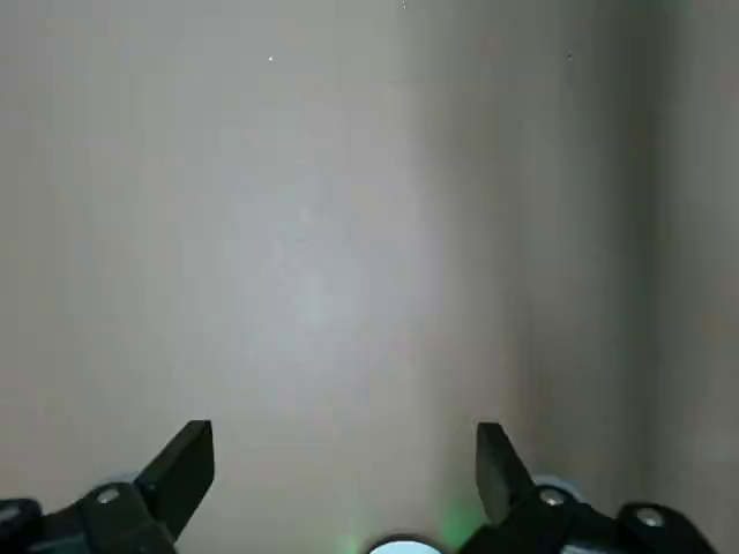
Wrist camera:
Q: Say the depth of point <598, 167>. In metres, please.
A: 0.523
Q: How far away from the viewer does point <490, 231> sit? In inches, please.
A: 21.6
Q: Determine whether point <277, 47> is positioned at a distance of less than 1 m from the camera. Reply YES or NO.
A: YES
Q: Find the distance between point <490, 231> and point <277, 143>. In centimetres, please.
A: 27.6
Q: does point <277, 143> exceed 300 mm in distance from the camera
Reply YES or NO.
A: YES
